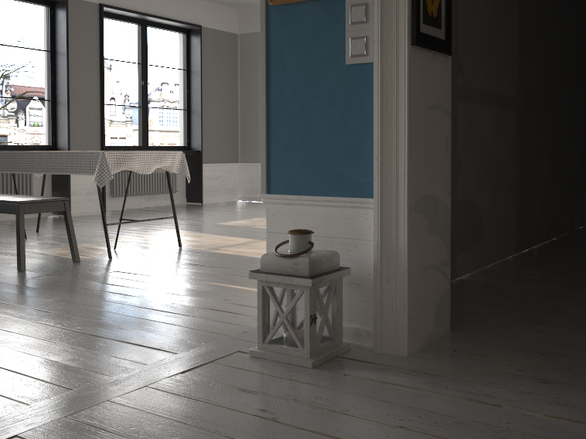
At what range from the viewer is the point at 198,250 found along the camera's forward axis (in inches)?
215

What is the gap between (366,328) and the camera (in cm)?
274

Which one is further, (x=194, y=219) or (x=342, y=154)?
(x=194, y=219)

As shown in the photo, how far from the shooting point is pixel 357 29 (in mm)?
2645

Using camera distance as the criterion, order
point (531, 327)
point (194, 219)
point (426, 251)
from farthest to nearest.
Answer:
point (194, 219) > point (531, 327) > point (426, 251)

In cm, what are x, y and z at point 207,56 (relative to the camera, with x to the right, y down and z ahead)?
(-127, -242, 1007)

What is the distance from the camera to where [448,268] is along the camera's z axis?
292 centimetres

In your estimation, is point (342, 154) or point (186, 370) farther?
point (342, 154)

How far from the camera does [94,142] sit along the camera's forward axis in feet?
28.0

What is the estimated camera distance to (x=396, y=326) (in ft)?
8.66

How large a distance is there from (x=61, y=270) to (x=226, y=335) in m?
2.03

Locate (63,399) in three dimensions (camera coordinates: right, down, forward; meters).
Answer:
(-0.72, 0.56, 2.22)

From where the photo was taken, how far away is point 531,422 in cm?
200

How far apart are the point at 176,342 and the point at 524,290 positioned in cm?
202

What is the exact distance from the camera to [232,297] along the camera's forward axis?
3707mm

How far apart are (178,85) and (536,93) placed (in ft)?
161

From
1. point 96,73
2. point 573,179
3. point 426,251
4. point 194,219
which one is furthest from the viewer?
point 96,73

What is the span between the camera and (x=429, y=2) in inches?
103

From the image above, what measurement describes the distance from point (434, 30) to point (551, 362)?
4.40 ft

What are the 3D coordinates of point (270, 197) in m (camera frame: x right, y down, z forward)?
(-0.09, -0.10, 2.94)

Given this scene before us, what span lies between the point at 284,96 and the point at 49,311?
5.22ft

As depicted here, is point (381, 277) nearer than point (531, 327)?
Yes

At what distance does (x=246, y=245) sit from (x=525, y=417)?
3.85 meters
